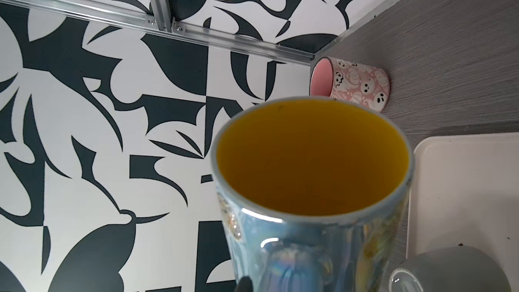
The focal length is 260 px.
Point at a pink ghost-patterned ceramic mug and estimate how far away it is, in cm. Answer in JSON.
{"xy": [358, 83], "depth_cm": 41.9}
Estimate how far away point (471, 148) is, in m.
0.31
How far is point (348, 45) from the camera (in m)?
0.58
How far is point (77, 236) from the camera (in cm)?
61.0
